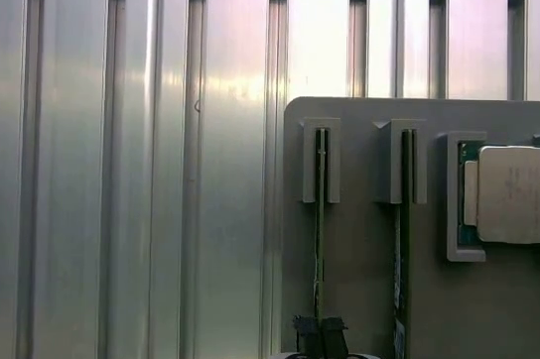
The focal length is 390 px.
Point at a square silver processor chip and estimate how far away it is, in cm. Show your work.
Position in the image: (520, 179)
Endpoints: (519, 147), (519, 243)
Size in pixels = 243 - 147 = 96 px
True size: about 4.3 cm
Depth = focal length * true size / size in pixels = 390 * 4.3 / 96 = 17.5 cm
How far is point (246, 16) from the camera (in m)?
0.193
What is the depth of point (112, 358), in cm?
18.9
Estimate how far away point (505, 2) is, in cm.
19.5
